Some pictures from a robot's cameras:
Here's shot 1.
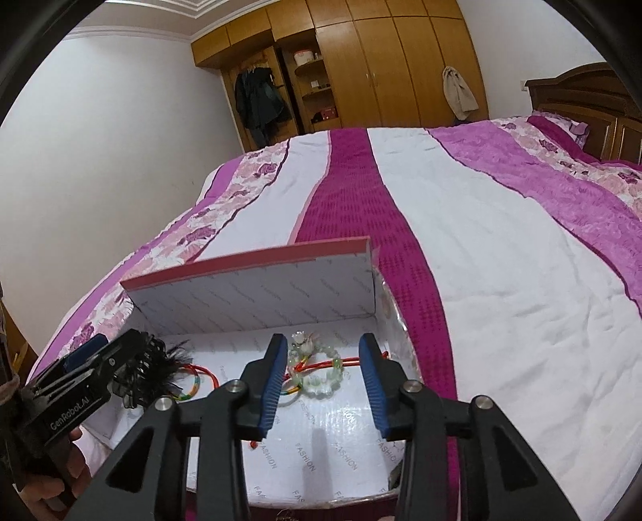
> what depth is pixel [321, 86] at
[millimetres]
2145
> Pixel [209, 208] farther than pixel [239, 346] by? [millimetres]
550
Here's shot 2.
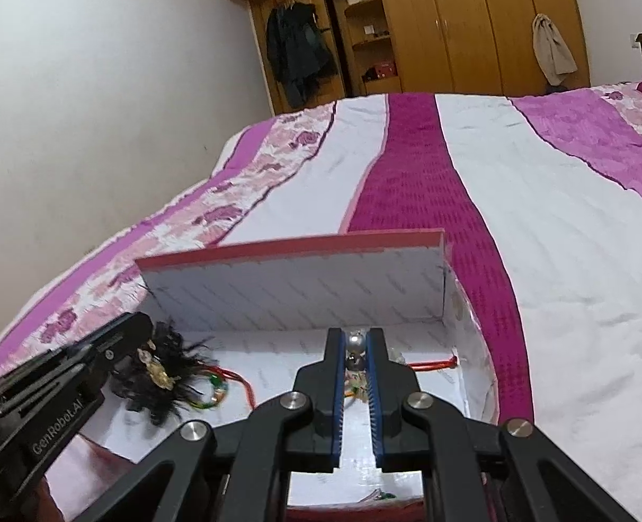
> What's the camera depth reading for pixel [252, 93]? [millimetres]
2733
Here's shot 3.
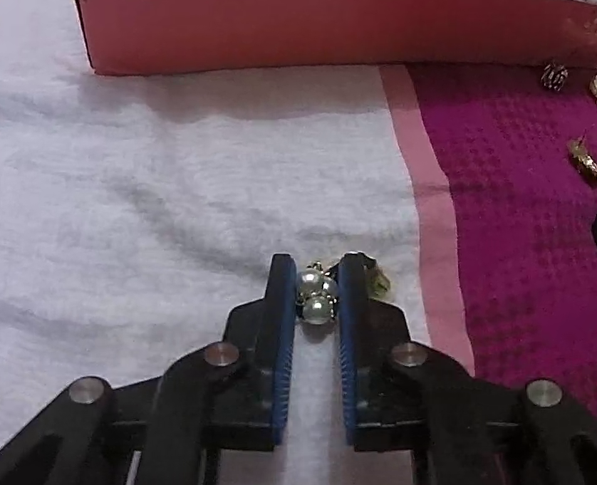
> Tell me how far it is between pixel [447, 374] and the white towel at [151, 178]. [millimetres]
96
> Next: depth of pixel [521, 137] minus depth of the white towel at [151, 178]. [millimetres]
24
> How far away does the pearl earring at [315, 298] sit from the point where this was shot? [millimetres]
115
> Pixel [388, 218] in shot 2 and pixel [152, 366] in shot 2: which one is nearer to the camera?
pixel [152, 366] in shot 2
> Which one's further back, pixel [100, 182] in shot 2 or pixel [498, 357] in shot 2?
pixel [100, 182] in shot 2
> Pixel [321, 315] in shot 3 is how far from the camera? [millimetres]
114
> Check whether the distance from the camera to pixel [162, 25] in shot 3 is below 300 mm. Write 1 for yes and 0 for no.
1
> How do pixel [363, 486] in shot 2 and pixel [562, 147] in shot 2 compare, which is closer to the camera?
pixel [363, 486] in shot 2
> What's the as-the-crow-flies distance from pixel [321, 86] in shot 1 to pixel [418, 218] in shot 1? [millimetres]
2736
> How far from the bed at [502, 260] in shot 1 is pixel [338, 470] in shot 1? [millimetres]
252
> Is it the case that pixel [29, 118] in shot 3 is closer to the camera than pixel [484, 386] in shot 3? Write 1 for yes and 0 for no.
0
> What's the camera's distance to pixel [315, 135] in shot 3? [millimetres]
139
